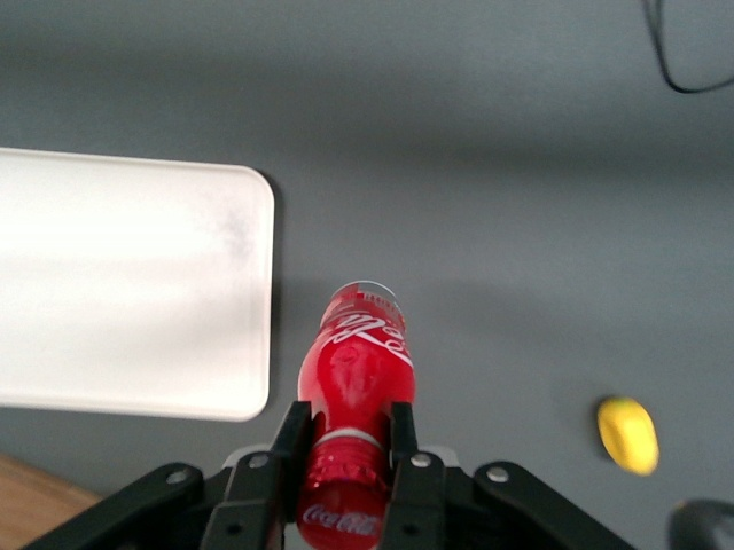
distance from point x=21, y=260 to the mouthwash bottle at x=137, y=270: not in this picture
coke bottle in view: true
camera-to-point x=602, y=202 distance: 447mm
